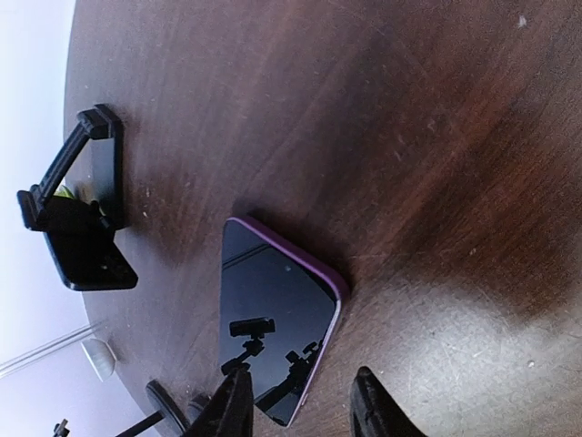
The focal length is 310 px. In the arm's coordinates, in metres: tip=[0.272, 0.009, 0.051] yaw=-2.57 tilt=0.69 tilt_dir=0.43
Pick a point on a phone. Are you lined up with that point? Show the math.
Phone: at (273, 309)
Going straight down, the gripper lands at: (364, 320)
Offset right in the picture ≈ -0.042 m
Offset up in the picture ≈ -0.006 m, ignoring height (the point only appears above the landing spot because of the viewpoint)
Picture right, in the arm's axes = (cos(yaw), sin(yaw)) = (cos(-2.57), sin(-2.57)) = (-0.841, -0.541)
Picture up, in the arm's axes = (-sin(yaw), cos(yaw)) = (0.541, -0.841)
Move = offset right · picture right + offset up · picture up = -0.042 · (-0.841, -0.541) + (-0.006) · (0.541, -0.841) = (0.032, 0.028) m
New position = tip + move = (0.272, 0.009) + (0.032, 0.028) = (0.304, 0.037) m
Length of the move = √(0.032² + 0.028²) = 0.043 m
Lined up (within 0.02 m)? 0.043 ≥ 0.02, so no
